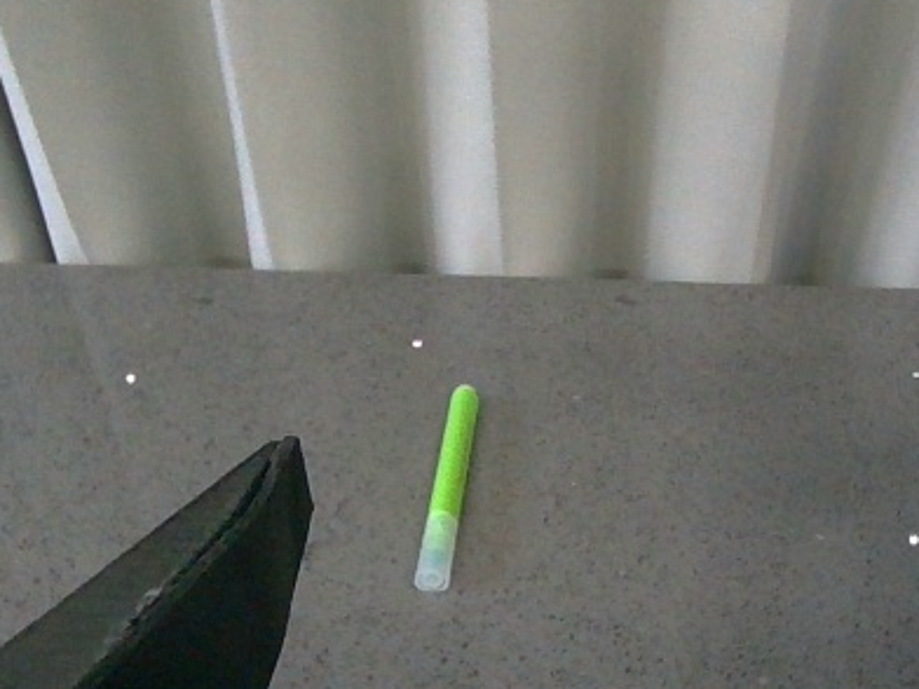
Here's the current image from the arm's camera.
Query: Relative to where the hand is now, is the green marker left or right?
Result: Left.
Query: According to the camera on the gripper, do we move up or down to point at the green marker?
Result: Down.
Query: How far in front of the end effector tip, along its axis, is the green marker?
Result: 24.0 cm.
